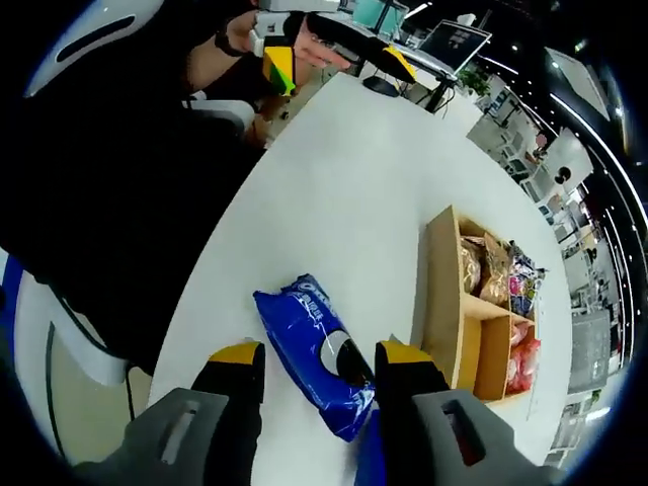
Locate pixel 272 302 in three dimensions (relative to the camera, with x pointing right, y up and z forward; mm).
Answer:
(-28, -33, 122)

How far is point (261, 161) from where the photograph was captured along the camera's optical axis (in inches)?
8.51

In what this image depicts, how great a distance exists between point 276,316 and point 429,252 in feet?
0.580

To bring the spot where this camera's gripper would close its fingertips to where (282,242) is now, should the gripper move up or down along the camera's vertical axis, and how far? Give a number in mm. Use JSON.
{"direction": "up", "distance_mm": 59}

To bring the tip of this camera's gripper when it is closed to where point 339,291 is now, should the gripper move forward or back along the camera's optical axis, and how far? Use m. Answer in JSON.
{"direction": "forward", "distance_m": 0.046}

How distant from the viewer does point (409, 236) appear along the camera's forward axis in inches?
8.71

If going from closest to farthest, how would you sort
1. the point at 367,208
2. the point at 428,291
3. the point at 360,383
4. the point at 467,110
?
the point at 360,383 → the point at 428,291 → the point at 367,208 → the point at 467,110

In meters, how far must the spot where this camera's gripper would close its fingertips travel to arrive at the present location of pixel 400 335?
0.077

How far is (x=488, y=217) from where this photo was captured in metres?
0.303

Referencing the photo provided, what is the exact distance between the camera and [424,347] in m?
0.162

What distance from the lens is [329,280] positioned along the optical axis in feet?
0.577

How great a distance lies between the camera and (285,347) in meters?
0.115

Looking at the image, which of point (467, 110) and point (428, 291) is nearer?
point (428, 291)

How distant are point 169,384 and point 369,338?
16.6 cm

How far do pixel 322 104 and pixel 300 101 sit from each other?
157.1 centimetres

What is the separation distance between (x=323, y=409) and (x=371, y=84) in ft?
1.976

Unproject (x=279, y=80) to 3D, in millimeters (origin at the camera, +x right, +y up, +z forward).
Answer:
(-27, 113, 110)

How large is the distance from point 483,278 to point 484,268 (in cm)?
1.1

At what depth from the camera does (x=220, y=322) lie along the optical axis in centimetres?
13.9

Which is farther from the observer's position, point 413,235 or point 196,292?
point 413,235

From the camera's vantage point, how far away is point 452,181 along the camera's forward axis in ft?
1.012

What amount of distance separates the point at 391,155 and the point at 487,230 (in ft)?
0.570

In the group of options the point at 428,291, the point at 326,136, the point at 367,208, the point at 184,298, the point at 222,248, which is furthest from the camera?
the point at 326,136

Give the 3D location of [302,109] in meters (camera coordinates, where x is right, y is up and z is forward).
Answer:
(-0.028, 0.218, 0.288)

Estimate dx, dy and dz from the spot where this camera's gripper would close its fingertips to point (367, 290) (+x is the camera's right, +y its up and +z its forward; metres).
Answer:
(0.030, 0.018, 0.053)

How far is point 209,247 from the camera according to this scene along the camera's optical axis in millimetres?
161

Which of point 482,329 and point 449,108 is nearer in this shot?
point 482,329
